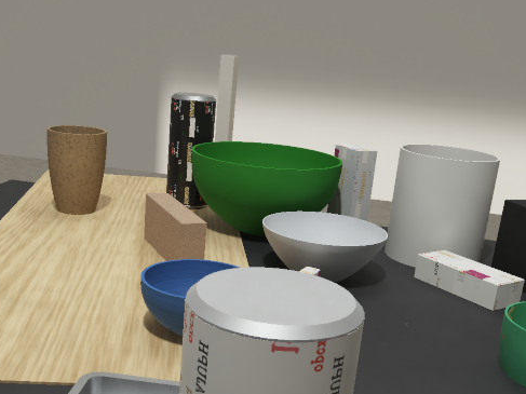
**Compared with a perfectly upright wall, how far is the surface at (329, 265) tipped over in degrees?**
36

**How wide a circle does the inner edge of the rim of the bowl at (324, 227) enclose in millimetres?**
115

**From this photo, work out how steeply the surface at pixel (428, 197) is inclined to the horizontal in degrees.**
90

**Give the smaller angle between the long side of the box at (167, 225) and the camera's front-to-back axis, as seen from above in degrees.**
26

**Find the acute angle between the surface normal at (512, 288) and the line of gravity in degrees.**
89

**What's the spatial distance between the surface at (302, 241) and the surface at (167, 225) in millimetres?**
128

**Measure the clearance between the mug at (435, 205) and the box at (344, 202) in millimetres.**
25

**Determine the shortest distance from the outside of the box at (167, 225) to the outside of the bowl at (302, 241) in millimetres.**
56

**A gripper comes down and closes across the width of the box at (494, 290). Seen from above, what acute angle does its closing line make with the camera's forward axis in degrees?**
54

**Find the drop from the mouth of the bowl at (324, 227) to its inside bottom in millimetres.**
38

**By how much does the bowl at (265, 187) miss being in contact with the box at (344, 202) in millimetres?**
12

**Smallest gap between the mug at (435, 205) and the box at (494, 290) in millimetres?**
5

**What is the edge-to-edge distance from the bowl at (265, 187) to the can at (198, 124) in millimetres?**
11

